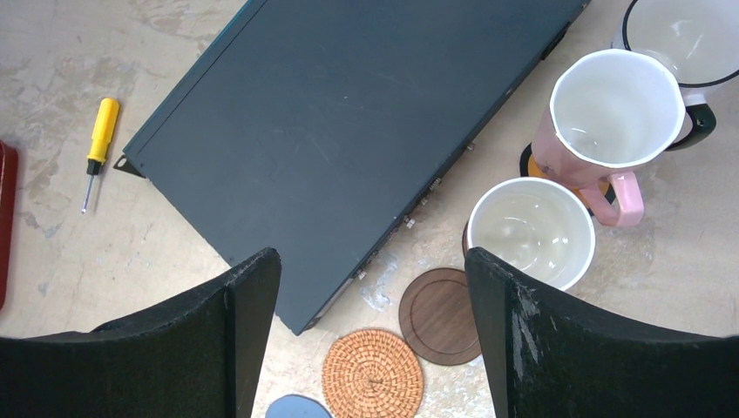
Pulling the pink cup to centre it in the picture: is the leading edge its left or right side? left
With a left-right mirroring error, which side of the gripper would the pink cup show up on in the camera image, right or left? left
